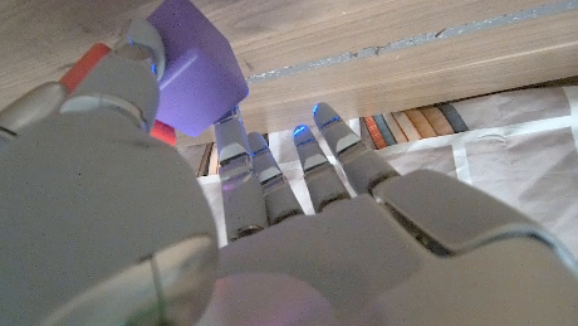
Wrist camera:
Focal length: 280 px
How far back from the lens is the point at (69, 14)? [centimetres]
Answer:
About 20.1 centimetres from the camera.
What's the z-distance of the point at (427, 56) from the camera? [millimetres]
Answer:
317 millimetres from the camera.
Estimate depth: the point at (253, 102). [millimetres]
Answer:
Close to 412 millimetres.
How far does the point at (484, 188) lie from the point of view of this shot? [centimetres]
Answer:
Around 46.2 centimetres.
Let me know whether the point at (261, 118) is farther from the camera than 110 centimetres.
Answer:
No
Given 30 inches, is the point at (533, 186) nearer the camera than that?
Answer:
Yes
